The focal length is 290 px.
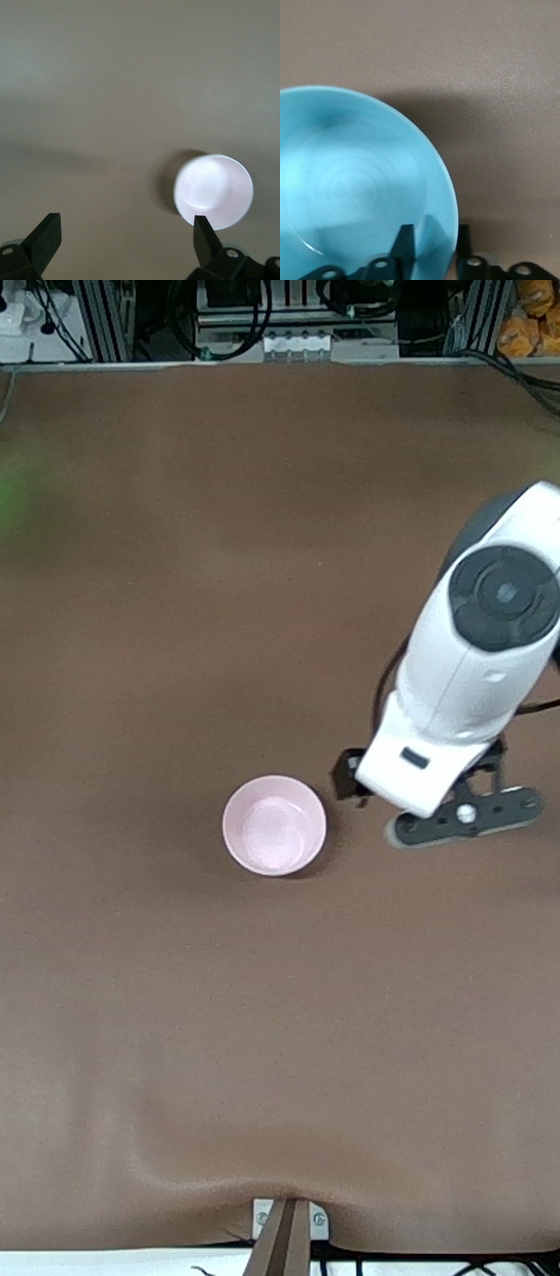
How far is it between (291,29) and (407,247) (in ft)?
0.442

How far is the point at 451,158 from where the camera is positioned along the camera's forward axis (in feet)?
0.560

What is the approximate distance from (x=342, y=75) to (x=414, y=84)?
4.1 cm

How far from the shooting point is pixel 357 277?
120mm

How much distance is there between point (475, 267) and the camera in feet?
0.373

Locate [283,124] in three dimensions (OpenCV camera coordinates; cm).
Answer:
(-7.1, -0.8, 15.9)

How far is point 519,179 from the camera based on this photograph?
16.5cm

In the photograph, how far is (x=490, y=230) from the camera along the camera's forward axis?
173 mm

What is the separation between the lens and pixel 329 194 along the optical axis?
0.176 meters

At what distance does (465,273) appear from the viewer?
0.110 meters

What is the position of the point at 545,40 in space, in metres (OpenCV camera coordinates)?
(0.072, -0.057, 0.156)

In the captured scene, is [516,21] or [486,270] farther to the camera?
[516,21]

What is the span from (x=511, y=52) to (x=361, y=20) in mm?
87

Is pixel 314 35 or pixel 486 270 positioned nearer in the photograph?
pixel 486 270

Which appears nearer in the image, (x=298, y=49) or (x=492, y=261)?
(x=492, y=261)

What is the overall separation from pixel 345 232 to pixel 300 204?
3.1 centimetres

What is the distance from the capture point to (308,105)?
0.490ft

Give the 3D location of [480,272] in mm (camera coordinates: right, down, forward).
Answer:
(23, 52, 109)

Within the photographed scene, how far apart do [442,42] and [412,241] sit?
0.110 meters

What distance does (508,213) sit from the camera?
169 millimetres

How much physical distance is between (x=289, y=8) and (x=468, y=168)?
5.35 inches
